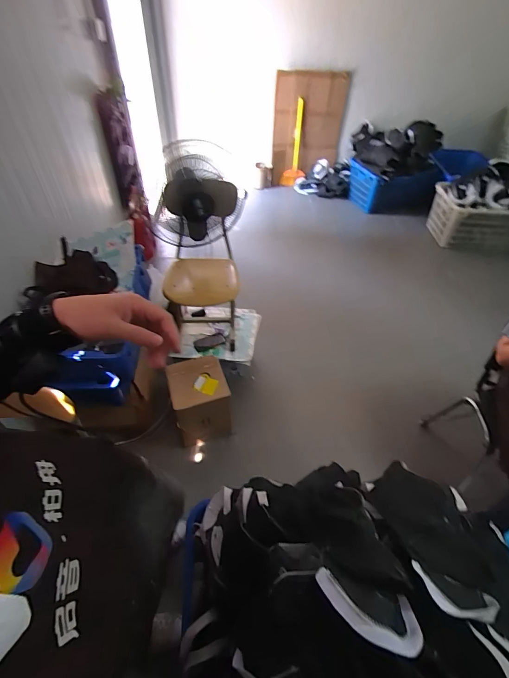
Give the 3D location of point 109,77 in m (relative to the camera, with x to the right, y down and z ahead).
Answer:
(-0.844, -1.523, 1.977)

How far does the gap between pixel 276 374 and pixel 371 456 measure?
0.736m

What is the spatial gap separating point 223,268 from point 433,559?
1.399 meters

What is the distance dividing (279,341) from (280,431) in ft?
1.919

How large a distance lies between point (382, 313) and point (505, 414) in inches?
43.14

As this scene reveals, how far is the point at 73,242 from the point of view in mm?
1613

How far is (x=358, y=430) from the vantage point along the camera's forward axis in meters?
2.018

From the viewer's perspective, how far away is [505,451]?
1253 mm

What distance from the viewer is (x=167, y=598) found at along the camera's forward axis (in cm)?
127.3

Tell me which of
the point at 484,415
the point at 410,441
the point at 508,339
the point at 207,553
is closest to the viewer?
the point at 207,553

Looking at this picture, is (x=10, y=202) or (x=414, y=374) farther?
(x=414, y=374)

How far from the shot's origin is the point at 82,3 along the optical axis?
63.52 inches

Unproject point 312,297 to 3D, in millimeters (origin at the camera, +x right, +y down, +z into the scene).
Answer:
(414, -298, 2440)

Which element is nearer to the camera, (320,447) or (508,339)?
(508,339)

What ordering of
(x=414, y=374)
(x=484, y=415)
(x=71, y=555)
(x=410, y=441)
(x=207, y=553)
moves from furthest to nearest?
1. (x=414, y=374)
2. (x=410, y=441)
3. (x=484, y=415)
4. (x=207, y=553)
5. (x=71, y=555)

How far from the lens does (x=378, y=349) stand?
2.183 meters

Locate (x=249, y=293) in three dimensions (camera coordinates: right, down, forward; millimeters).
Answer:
(-38, -327, 2437)

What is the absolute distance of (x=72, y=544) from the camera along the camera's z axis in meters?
0.400

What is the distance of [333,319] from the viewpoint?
7.730 feet

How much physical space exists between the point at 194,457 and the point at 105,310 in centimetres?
139.3

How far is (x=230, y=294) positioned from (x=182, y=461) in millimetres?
836

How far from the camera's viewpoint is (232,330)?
189.7 cm
